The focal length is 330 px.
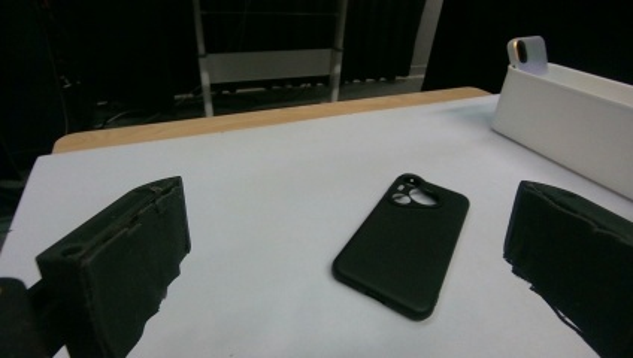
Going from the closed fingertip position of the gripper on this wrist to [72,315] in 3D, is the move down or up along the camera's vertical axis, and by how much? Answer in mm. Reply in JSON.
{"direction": "down", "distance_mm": 17}

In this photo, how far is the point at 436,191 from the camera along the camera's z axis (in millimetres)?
333

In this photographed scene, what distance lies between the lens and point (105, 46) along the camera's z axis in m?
1.535

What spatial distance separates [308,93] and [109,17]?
1.256m

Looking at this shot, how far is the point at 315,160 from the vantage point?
38.6 centimetres

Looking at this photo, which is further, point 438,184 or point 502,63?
point 502,63

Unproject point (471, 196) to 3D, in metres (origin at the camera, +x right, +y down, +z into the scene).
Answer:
(0.166, 0.018, 0.349)

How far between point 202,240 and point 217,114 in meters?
1.802

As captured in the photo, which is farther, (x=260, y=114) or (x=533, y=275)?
(x=260, y=114)

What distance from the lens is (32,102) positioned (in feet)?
3.616

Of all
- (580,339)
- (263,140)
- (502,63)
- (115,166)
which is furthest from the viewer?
(502,63)

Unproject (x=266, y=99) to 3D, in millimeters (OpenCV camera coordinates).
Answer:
(-338, -542, 2184)

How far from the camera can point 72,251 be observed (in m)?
0.057

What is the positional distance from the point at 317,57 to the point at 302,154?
5.306ft

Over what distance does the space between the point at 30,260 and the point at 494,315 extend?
0.341 m

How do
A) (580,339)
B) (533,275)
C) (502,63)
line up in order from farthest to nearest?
(502,63)
(580,339)
(533,275)

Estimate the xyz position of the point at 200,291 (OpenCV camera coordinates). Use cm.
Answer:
(-8.2, 7.9, 22.8)

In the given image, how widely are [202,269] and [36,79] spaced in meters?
1.252

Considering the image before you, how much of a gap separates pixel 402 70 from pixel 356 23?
0.639m

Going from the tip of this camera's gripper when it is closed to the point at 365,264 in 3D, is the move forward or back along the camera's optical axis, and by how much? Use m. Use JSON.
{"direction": "forward", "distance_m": 0.133}

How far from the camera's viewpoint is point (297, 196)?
0.327 m

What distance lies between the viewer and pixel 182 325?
206 millimetres

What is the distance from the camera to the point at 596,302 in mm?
68

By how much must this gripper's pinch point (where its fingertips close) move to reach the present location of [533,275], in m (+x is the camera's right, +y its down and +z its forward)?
(0.046, 0.017, -0.031)

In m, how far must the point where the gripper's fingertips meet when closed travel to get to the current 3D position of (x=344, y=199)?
0.215

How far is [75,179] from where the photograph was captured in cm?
32.1

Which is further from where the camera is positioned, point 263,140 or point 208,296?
point 263,140
